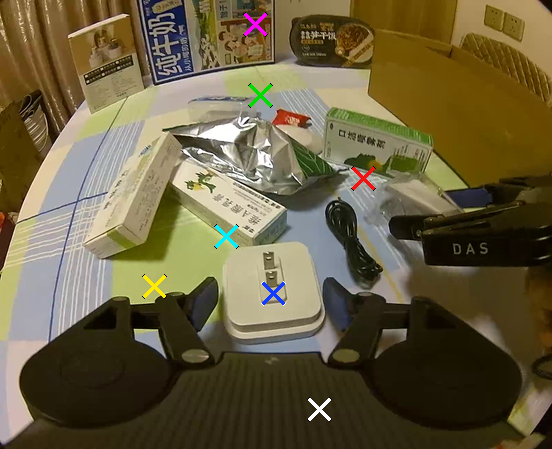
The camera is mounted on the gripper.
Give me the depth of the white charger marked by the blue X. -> ~14.1 centimeters
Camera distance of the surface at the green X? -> ~39.0 centimeters
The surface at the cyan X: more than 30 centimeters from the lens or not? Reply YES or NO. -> NO
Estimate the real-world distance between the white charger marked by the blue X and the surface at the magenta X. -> ~52.8 centimeters
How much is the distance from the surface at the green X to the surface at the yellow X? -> ~34.0 centimeters
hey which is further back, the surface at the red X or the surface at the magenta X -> The surface at the magenta X
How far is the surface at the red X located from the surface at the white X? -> ~24.5 centimeters
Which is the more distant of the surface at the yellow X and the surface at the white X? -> The surface at the yellow X
